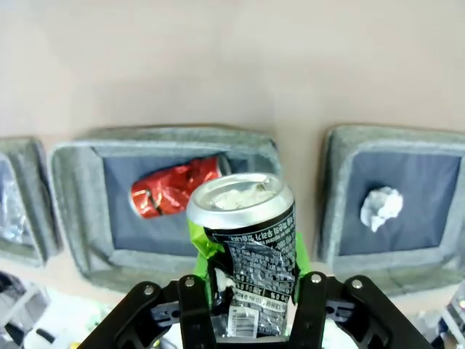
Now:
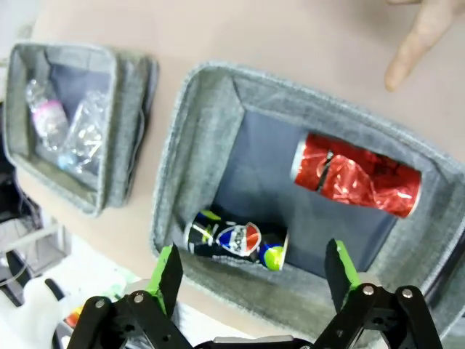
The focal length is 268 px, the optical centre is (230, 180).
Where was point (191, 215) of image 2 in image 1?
[103, 244]
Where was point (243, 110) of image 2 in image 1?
[101, 159]
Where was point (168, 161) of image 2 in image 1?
[63, 216]
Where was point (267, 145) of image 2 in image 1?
[126, 177]
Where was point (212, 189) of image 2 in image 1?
[106, 221]
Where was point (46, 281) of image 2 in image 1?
[37, 331]
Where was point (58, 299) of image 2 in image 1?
[51, 342]
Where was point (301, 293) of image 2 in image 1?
hidden
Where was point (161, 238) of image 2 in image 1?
[84, 268]
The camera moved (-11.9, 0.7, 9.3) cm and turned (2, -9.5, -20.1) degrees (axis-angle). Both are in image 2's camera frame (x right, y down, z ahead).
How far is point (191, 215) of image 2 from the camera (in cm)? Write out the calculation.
Same point in image 1: (103, 244)
Lens distortion: too large to triangulate
Estimated depth ≈ 32.6 cm
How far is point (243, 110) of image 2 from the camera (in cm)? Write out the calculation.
Same point in image 1: (101, 159)
Lens distortion: too large to triangulate
Estimated depth ≈ 28.6 cm
